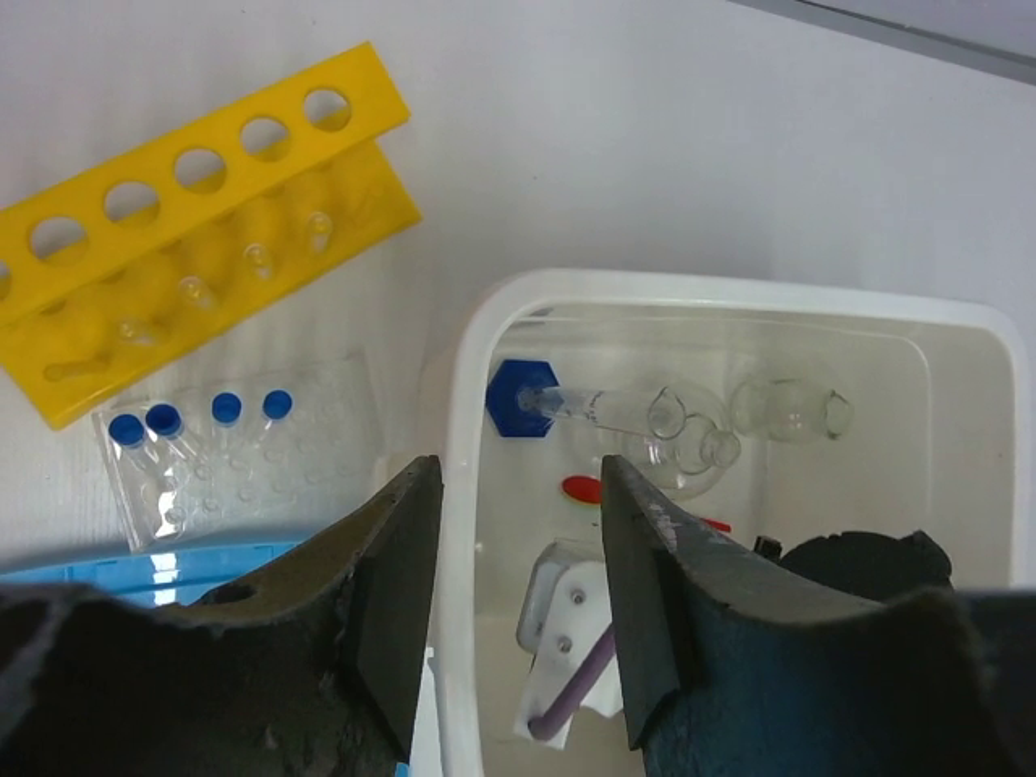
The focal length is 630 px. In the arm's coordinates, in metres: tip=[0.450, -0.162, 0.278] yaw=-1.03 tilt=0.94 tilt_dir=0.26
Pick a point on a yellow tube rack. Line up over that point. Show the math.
Yellow tube rack: at (256, 178)
Spot straight below the gripper: (374, 422)
Error right in the image: about -0.065 m
Error up in the image: about 0.115 m
Image right, in the arm's axes = (cos(yaw), sin(yaw)) = (cos(-1.03), sin(-1.03)) = (0.515, -0.857)
Image up, in the arm's axes = (-sin(yaw), cos(yaw)) = (0.857, 0.515)
Move = error right * image right + error up * image up = -0.065 * (0.515, -0.857) + 0.115 * (0.857, 0.515) = (0.065, 0.115) m
New position = tip + move = (0.450, -0.162) + (0.065, 0.115) = (0.515, -0.047) m
Distance to move = sqrt(0.065^2 + 0.115^2) = 0.132 m
Already lined up (within 0.02 m)? 0.132 >= 0.02, so no
